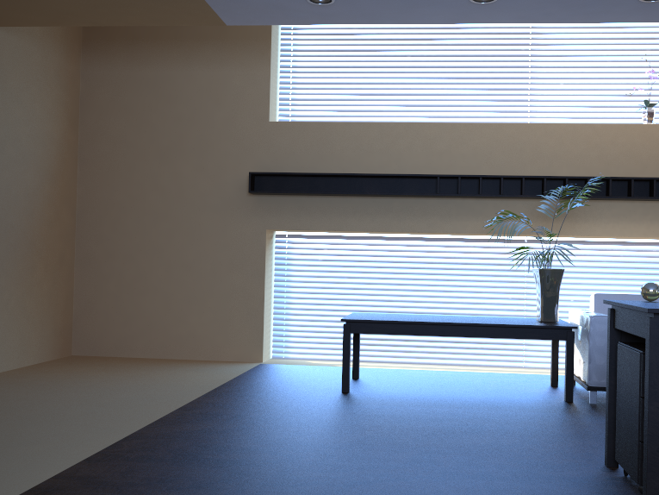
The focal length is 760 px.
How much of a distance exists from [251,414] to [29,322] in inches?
128

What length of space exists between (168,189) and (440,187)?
2.89 metres

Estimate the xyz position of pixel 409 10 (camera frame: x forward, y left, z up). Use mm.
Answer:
(5914, -622, 1833)

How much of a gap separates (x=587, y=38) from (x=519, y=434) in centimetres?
491

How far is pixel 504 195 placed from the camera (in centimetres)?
753

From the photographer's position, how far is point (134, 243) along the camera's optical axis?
8274 millimetres

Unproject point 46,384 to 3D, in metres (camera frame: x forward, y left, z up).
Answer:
(6.41, 2.33, -1.13)

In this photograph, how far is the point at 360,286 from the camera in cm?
829

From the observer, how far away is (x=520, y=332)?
6.07 metres

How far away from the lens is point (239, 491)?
349 centimetres

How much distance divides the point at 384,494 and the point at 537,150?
5.08m

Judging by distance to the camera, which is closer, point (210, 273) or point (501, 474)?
point (501, 474)

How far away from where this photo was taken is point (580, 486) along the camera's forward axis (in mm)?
3640

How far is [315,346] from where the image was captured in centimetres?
834

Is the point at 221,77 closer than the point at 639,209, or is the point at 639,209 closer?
the point at 639,209

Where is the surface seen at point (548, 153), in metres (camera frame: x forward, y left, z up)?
(7.68, -2.23, 0.95)

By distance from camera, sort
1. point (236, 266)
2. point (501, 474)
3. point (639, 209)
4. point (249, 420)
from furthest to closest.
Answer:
1. point (236, 266)
2. point (639, 209)
3. point (249, 420)
4. point (501, 474)

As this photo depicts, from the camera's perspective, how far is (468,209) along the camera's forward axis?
7.78 meters

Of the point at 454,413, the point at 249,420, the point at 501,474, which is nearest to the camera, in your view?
the point at 501,474

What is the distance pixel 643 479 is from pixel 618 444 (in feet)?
1.88

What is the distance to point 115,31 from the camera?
27.5 ft

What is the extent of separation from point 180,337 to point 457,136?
11.8 ft

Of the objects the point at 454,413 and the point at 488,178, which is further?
the point at 488,178
